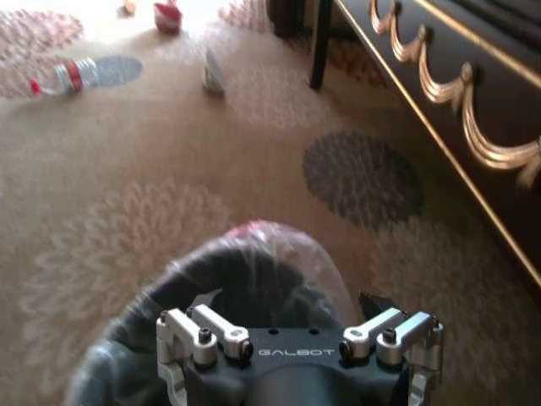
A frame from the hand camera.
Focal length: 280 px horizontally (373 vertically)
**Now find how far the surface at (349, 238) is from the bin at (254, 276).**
Around 43.7 cm.

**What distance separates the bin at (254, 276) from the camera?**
About 27.5 cm from the camera.

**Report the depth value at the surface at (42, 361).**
Approximately 46.0 cm.

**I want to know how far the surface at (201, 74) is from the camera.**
Maybe 114.0 cm.

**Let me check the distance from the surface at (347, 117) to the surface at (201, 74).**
About 60.9 cm.

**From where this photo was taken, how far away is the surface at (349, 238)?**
Looks like 66.2 cm.

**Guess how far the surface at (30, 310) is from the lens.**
The depth is 51.0 cm.

